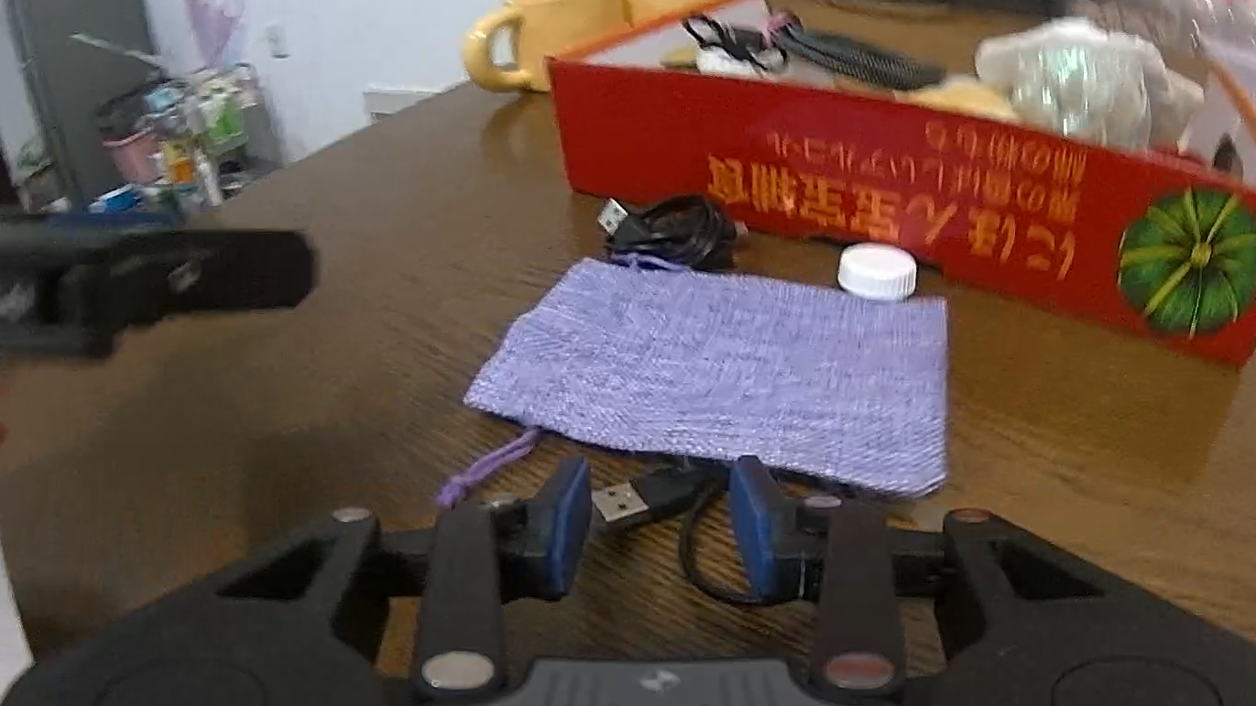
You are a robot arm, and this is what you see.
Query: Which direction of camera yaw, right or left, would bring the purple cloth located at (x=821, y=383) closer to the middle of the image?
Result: right
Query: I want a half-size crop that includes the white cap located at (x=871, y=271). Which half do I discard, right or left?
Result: left
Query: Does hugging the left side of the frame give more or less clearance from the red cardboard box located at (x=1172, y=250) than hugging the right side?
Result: more
